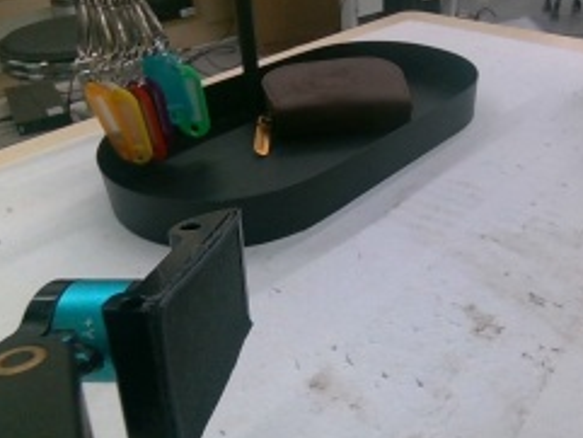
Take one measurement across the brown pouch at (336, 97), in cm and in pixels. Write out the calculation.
Actual span ≈ 10.2 cm
Opposite edges: (267, 110), (405, 85)
Span in pixels = √((405 − 267)² + (110 − 85)²) = 140 px
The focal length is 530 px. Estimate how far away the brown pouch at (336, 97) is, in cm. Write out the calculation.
Depth = focal length × actual span / span in pixels = 530 × 10.2 / 140 = 38.6 cm
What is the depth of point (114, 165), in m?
0.311
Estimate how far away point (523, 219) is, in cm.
29.2
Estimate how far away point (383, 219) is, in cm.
29.3
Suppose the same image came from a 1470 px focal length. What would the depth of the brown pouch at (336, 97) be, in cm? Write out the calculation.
Depth = focal length × actual span / span in pixels = 1470 × 10.2 / 140 = 107.1 cm
